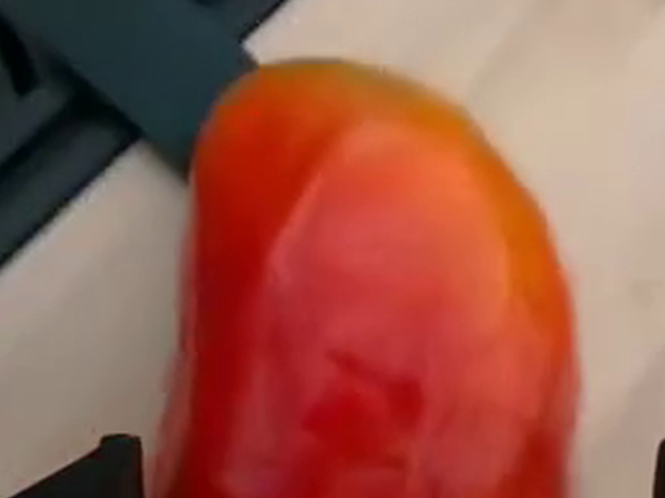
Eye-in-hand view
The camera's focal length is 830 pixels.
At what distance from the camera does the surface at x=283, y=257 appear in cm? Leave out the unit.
11.1
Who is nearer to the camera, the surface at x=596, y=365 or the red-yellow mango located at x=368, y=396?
red-yellow mango located at x=368, y=396
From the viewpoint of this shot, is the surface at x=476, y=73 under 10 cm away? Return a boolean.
False
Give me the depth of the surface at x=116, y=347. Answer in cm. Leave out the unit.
14.6
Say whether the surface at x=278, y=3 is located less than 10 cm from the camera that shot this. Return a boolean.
False
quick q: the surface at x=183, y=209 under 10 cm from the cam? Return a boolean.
False
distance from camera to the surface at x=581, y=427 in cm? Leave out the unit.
15.8
